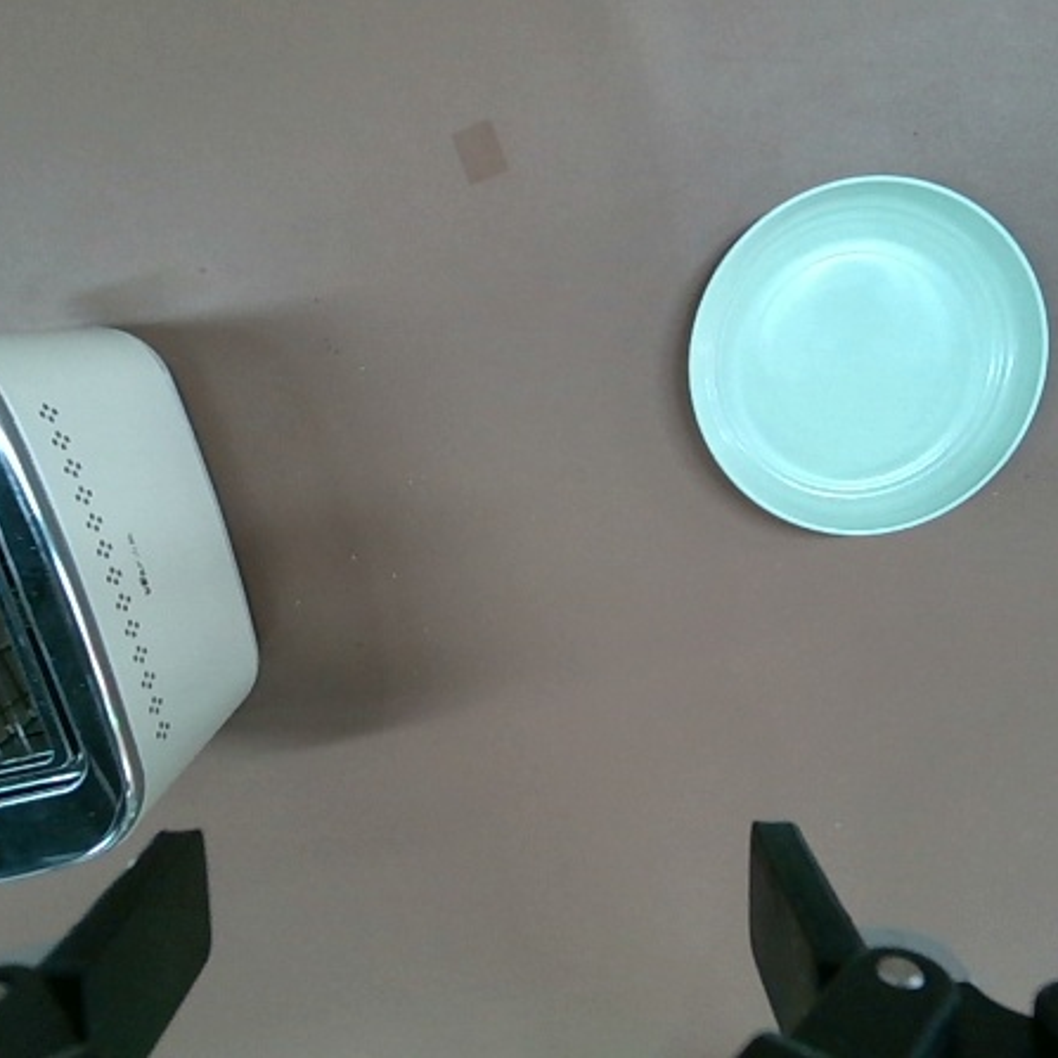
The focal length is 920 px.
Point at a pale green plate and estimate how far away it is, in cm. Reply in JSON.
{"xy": [869, 353], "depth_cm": 52.4}
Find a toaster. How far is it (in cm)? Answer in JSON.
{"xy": [17, 479], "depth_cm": 38.1}
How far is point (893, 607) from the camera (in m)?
0.561
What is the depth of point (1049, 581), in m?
0.553
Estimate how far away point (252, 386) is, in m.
0.550
